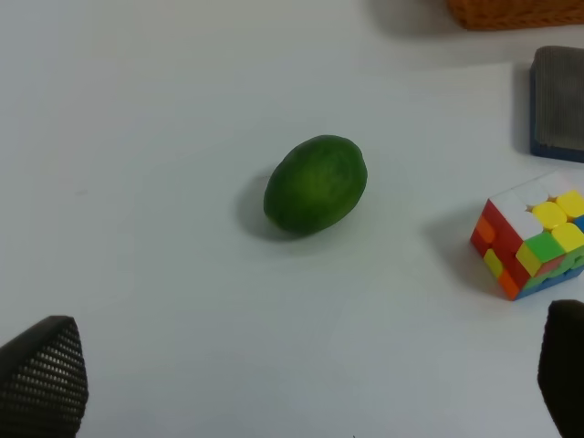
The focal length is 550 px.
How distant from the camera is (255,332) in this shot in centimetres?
32.2

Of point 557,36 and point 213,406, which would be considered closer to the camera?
point 213,406

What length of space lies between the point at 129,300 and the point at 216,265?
56 mm

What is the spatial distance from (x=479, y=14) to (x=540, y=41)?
0.06m

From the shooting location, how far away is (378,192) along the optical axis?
1.233ft

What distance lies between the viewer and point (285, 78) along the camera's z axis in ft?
1.43

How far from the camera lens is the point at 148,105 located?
42.2cm

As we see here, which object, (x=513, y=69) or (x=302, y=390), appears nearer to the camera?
(x=302, y=390)

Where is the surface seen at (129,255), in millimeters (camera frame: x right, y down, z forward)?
(-104, 22, 353)

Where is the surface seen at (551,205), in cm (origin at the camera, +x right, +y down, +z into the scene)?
(13.7, -0.7, 29.8)

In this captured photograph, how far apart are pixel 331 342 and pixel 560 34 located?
32.5 cm

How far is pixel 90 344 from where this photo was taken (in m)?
0.32

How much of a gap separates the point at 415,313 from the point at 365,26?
261 mm

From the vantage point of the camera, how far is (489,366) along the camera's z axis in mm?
308

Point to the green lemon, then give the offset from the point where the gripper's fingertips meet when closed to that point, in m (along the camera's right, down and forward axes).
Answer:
(317, 182), offset (0.011, -0.051, 0.199)

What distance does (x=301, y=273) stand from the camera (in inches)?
13.52

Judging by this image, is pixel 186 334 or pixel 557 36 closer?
pixel 186 334

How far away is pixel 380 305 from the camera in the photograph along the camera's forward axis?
0.33 metres
